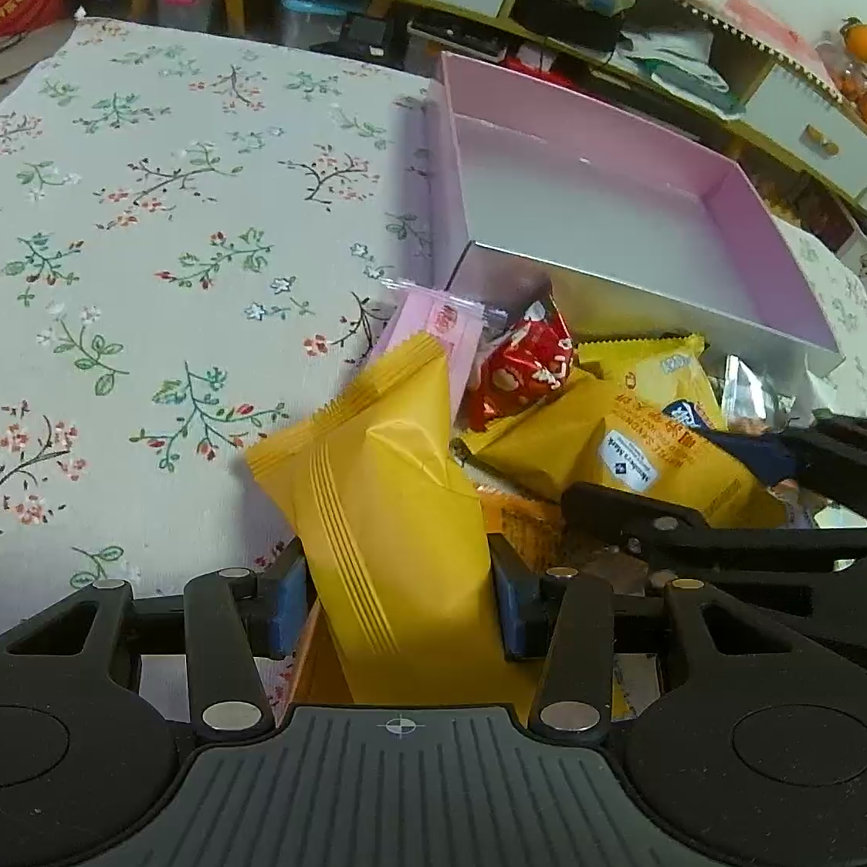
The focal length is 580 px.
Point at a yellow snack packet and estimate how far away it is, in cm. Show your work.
Position in the image: (386, 515)
Edges: (312, 576), (483, 524)
Size in the image = sqrt((483 - 312)**2 + (576 - 524)**2) = 179 px
True size ~ 4.1 cm
Distance from the camera = focal length * true size / size in the image = 580 * 4.1 / 179 = 13.3 cm
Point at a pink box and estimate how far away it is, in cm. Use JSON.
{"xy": [648, 232], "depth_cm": 35.0}
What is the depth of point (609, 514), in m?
0.159
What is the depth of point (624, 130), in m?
0.357
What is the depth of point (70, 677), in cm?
6.1
